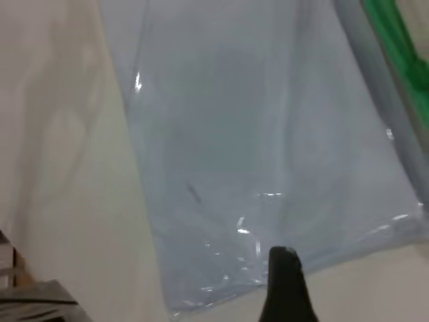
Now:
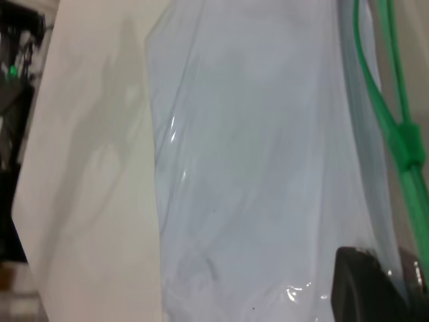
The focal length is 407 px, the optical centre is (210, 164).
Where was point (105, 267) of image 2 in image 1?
[90, 214]
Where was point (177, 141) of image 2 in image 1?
[142, 87]
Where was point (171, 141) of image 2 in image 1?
[139, 89]
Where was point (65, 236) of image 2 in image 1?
[40, 197]
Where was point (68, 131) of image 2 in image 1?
[20, 98]
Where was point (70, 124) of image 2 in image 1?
[21, 91]
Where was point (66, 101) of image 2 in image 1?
[11, 69]
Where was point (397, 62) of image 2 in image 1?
out of view
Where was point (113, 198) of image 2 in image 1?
[85, 151]
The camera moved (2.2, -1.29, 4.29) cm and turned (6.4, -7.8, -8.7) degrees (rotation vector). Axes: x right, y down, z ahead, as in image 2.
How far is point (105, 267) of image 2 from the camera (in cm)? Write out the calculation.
In image 1: (90, 214)
Lens distortion: small
With the camera's turn undone = (90, 214) rotated by (-6.4, 7.8, 8.7) degrees = (137, 244)
Parallax in x = 137 - 105 = 32 px
Pixels from centre = 137 - 210 = -73 px
Depth = (focal length · move right - pixels from centre · move ahead) / parallax = (407 · 2.2 - (-73) · 4.29) / 32 = (895.4 - (-313.17)) / 32 = 1208.57 / 32 = 37.8 cm
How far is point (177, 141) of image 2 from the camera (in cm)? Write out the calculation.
In image 1: (142, 87)
Lens distortion: small
With the camera's turn undone = (142, 87) rotated by (-6.4, 7.8, 8.7) degrees = (207, 129)
Parallax in x = 207 - 177 = 30 px
Pixels from centre = 207 - 210 = -3 px
Depth = (focal length · move right - pixels from centre · move ahead) / parallax = (407 · 2.2 - (-3) · 4.29) / 30 = (895.4 - (-12.87)) / 30 = 908.27 / 30 = 30.3 cm
